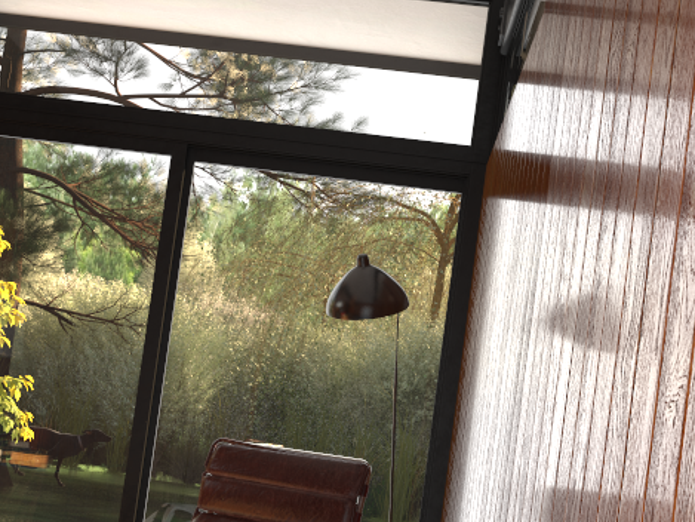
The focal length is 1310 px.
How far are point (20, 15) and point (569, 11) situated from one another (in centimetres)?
295

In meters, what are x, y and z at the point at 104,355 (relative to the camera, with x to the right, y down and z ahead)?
(-0.88, 0.34, 4.70)

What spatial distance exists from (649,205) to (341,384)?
3412 millimetres

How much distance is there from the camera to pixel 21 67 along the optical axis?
486 centimetres

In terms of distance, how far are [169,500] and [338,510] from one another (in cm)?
97

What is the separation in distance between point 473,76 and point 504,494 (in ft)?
8.59

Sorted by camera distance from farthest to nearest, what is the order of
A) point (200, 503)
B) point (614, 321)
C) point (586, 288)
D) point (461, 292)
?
point (461, 292) > point (200, 503) > point (586, 288) > point (614, 321)

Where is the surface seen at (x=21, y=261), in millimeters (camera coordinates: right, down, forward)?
(-1192, 2, 4755)

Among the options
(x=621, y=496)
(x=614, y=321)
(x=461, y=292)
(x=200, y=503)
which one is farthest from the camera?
(x=461, y=292)

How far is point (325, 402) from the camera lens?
4699mm

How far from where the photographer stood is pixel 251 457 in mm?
4157

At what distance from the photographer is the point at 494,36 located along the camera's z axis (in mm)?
4801

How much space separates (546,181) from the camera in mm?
2461

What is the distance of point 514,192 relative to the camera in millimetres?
3201

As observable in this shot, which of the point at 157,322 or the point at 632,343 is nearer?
the point at 632,343

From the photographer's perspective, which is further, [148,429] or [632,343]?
[148,429]

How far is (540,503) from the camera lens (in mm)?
1885

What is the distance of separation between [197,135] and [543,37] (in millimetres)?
2039

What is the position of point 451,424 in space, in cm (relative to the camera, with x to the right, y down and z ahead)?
(36, 58, 461)

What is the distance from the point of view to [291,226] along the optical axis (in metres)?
4.79

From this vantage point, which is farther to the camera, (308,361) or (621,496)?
(308,361)

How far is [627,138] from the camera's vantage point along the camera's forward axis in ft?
5.10

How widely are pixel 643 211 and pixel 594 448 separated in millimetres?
277
